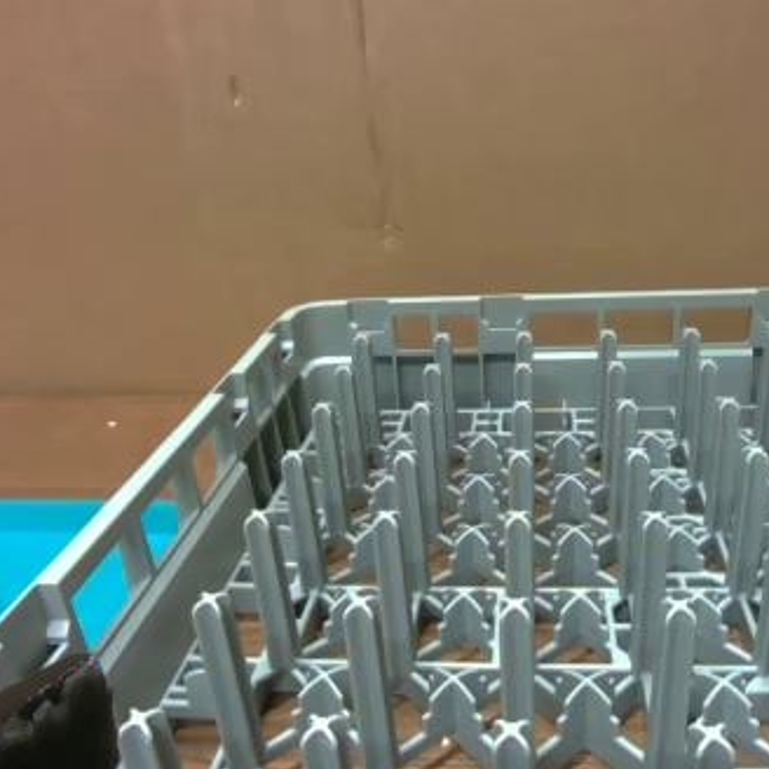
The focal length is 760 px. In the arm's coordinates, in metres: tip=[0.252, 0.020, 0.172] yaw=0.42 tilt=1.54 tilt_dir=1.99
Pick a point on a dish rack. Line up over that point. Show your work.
Dish rack: at (563, 575)
Where the gripper would land: below the image
Error right in the image ~ 0.039 m
Error up in the image ~ 0.243 m
Image right, in the arm's axes = (cos(yaw), sin(yaw)) = (cos(0.42), sin(0.42)) = (0.913, 0.408)
Image up, in the arm's axes = (-sin(yaw), cos(yaw)) = (-0.408, 0.913)
Move = error right * image right + error up * image up = 0.039 * (0.913, 0.408) + 0.243 * (-0.408, 0.913) = (-0.064, 0.238) m
Goal = tip + move = (0.252, 0.020) + (-0.064, 0.238) = (0.188, 0.258) m
Length of the move = sqrt((-0.064)**2 + 0.238**2) = 0.246 m
Already lined up (within 0.02 m)? 0.246 >= 0.02, so no
